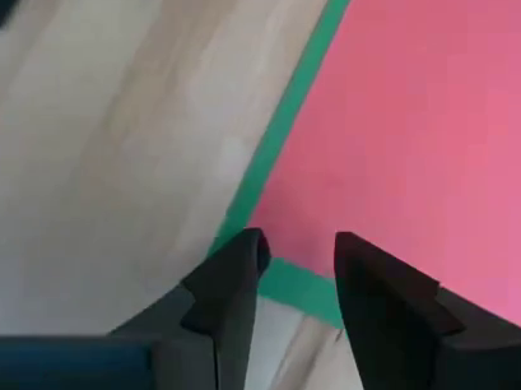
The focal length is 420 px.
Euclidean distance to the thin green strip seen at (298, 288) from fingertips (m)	0.01
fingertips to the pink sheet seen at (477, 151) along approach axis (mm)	30
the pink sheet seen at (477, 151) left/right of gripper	right
